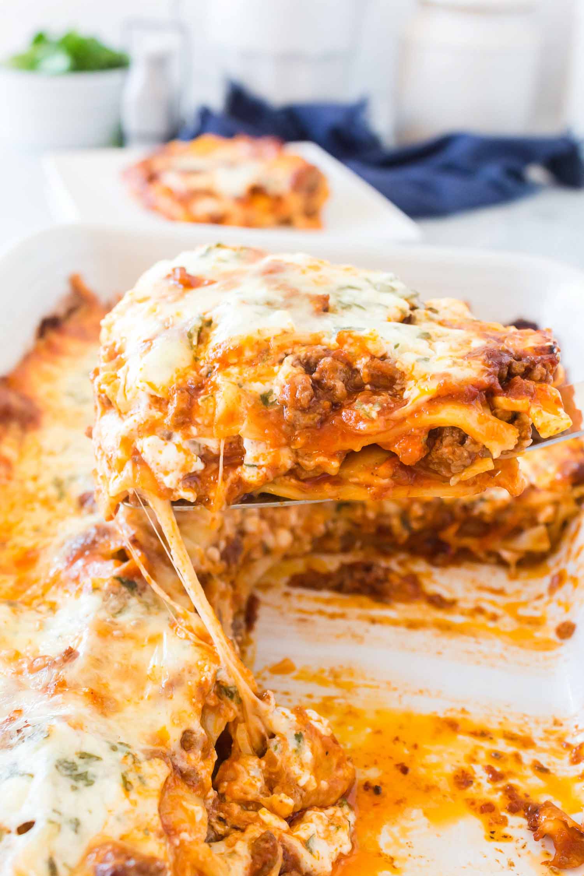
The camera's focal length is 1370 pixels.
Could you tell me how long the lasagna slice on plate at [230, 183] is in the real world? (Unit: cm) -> 11.6cm
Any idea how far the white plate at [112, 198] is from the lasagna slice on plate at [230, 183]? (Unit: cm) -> 7.5cm
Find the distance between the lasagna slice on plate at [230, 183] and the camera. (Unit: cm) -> 77.2cm
